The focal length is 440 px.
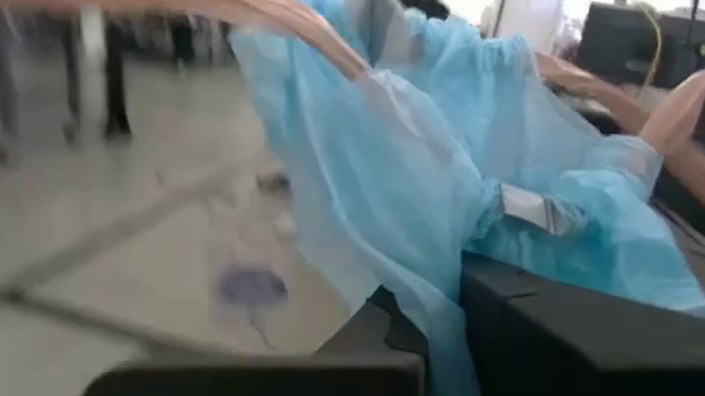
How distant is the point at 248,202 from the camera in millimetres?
2910

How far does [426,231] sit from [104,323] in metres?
1.931

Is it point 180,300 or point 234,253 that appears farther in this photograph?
point 234,253

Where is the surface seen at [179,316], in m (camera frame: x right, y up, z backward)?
(-0.683, -0.472, -1.802)

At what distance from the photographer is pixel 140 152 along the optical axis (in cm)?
345.9

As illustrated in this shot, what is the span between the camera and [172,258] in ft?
7.169

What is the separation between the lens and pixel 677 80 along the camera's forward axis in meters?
2.006

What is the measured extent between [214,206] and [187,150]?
104.2cm

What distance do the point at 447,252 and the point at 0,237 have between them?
264.1cm

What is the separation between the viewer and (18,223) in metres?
2.275

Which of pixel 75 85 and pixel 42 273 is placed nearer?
pixel 42 273

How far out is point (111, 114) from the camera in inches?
141.22

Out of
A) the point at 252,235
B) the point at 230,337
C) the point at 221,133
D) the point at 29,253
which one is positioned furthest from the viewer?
the point at 221,133

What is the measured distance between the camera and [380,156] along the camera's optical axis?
0.284 ft

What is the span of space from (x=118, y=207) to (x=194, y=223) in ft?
1.508

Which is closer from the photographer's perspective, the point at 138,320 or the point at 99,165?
the point at 138,320

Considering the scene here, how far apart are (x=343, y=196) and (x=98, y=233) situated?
2556 mm

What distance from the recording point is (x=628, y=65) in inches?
83.70

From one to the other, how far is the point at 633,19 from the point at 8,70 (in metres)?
3.706

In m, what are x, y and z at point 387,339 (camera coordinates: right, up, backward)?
(0.005, -0.020, -0.063)

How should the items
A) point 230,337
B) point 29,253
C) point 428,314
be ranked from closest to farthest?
1. point 428,314
2. point 230,337
3. point 29,253

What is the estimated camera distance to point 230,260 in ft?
7.368

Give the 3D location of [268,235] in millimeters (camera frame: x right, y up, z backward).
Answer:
(-471, -214, -2543)
